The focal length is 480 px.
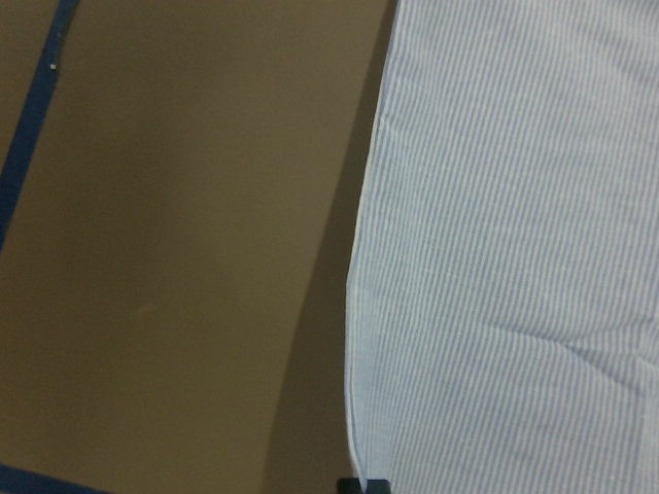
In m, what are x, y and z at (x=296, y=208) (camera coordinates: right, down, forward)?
(-0.014, -0.017, 0.197)

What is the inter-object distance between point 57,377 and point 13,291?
3.8cm

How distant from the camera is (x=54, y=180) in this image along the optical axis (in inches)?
7.62

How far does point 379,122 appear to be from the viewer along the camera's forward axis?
0.201m

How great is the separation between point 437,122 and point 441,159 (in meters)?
0.016

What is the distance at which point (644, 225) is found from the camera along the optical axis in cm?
20.2

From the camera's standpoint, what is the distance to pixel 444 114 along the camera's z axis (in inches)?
8.01

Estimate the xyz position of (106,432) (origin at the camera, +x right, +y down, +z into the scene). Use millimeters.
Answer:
(-87, 72, 187)

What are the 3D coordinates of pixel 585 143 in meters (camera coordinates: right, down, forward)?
(0.109, -0.046, 0.205)

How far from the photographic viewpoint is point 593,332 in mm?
198

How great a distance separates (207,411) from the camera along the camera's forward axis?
7.44 inches

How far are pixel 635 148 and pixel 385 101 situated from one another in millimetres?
110

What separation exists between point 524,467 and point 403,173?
0.128 metres

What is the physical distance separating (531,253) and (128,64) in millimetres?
185

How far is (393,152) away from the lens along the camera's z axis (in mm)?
200

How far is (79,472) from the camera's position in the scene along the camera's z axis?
0.185 meters

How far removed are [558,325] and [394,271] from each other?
0.232 feet

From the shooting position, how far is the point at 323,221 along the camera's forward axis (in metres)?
0.197
